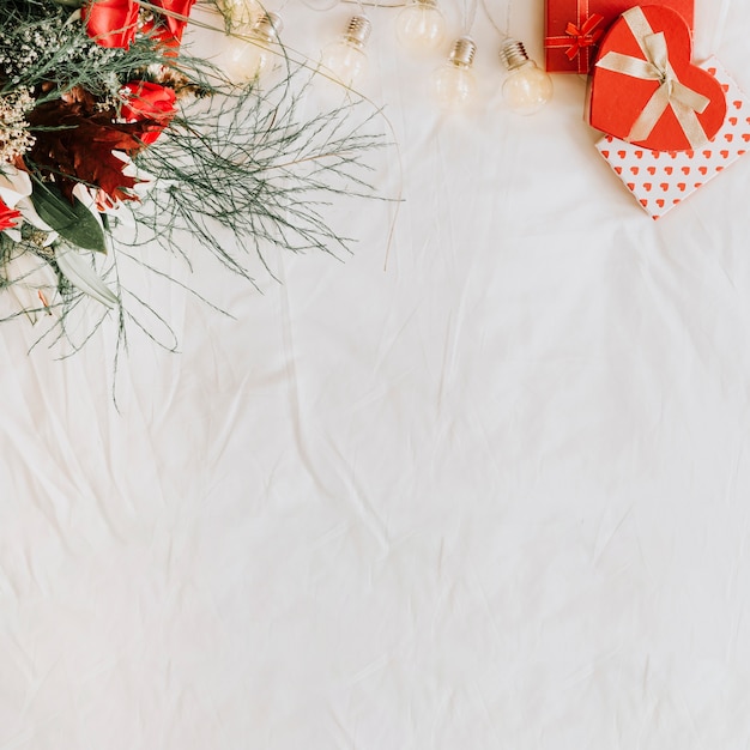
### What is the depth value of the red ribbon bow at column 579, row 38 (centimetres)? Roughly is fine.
106 centimetres

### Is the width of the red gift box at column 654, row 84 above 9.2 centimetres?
yes

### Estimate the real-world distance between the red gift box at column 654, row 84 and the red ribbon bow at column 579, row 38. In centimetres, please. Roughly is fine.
9 centimetres

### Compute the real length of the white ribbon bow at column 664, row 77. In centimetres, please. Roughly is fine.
15 centimetres

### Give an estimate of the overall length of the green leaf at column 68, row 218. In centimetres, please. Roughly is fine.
8 centimetres

